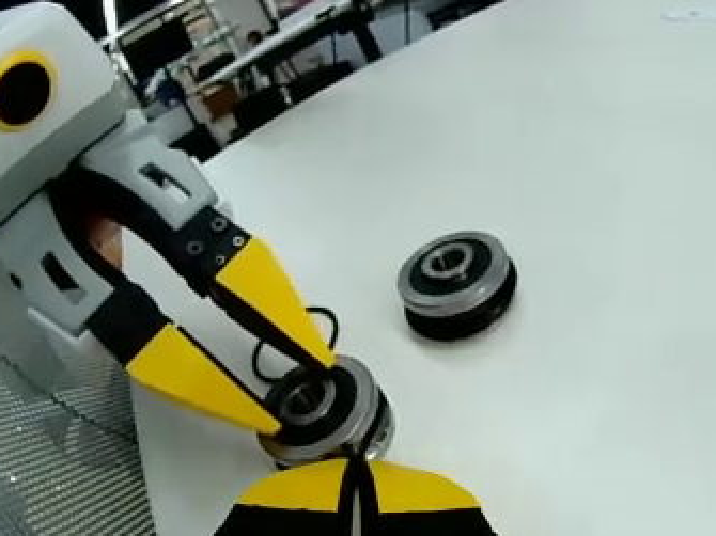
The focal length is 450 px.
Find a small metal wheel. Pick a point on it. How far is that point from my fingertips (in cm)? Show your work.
Where the fingertips would meet: pixel (370, 440), depth: about 12.5 cm
Small metal wheel: pixel (460, 280), depth: about 15.1 cm
Forward = object depth - fingertip depth = 15.1 - 12.5 = 2.6 cm
Right of the fingertips: about 3.1 cm
Down from the fingertips: about -4.6 cm
Total distance = sqrt(forward^2 + right^2 + down^2) = sqrt(2.6^2 + 3.1^2 + (-4.6)^2) = 6.1 cm
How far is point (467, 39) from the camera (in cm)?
59.0
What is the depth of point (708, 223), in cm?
13.9
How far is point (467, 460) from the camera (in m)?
0.114
